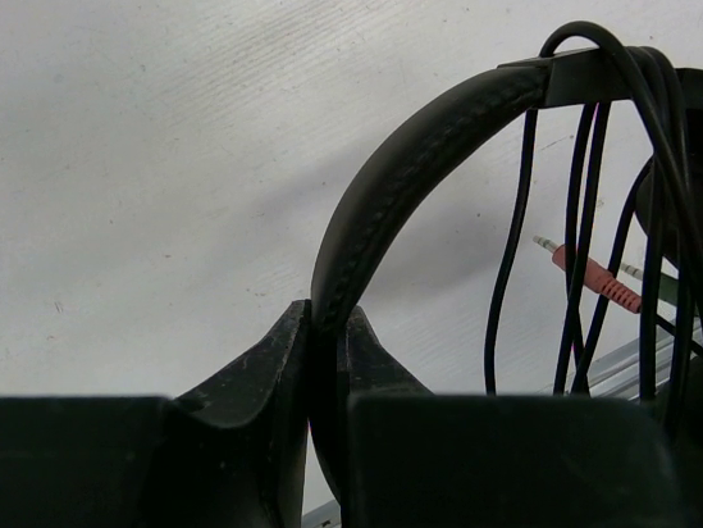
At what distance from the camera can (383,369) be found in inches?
3.64

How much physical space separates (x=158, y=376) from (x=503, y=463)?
0.986 feet

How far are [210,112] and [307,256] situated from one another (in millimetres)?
96

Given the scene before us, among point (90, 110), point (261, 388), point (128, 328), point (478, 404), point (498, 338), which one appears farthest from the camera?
point (498, 338)

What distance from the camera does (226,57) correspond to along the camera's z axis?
10.16 inches

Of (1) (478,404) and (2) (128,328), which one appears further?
(2) (128,328)

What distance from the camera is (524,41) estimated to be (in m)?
0.284

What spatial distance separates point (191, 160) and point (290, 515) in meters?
0.221

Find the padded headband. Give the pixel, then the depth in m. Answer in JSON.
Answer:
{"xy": [414, 144], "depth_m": 0.113}

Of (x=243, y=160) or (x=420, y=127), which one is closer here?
(x=420, y=127)

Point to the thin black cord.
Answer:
(587,215)

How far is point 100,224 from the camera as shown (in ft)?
0.884

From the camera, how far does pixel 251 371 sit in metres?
0.092

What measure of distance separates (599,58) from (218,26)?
0.660 feet

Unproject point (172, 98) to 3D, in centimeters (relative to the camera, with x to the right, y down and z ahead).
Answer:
(-9.3, -8.6, 25.9)

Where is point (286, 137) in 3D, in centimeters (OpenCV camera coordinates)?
(-3.6, -6.9, 27.5)

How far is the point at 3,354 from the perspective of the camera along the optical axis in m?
0.279

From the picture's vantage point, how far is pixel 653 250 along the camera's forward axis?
128 millimetres

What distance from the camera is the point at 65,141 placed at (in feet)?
0.836
